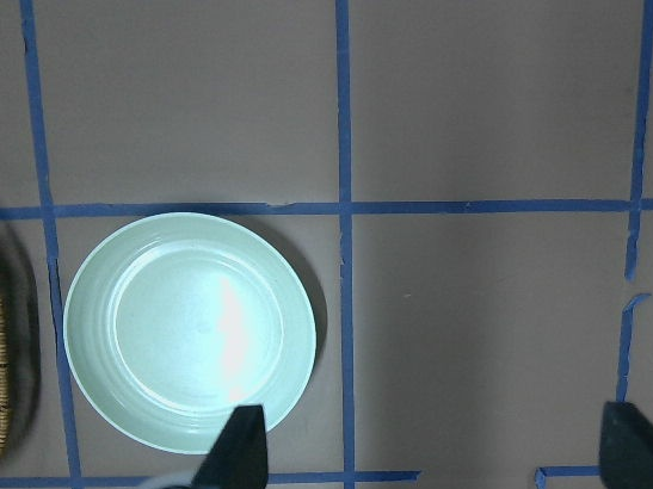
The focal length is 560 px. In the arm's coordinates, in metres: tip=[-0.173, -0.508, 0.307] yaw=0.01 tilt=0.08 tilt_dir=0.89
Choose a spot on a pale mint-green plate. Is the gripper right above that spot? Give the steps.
Pale mint-green plate: at (189, 325)
Going straight down, the gripper lands at: (395, 277)
Error right in the image ≈ -0.173 m
Error up in the image ≈ -0.037 m
Image right, in the arm's axes = (cos(yaw), sin(yaw)) = (cos(0.01), sin(0.01)) = (1.000, 0.010)
Image up, in the arm's axes = (-sin(yaw), cos(yaw)) = (-0.010, 1.000)
Move = error right × image right + error up × image up = -0.173 × (1.000, 0.010) + (-0.037) × (-0.010, 1.000) = (-0.173, -0.039) m
Target = tip + move = (-0.173, -0.508) + (-0.173, -0.039) = (-0.346, -0.547) m
Length of the move = √((-0.173)² + (-0.039)²) = 0.177 m
Lined up (within 0.02 m)? 0.177 ≥ 0.02, so no
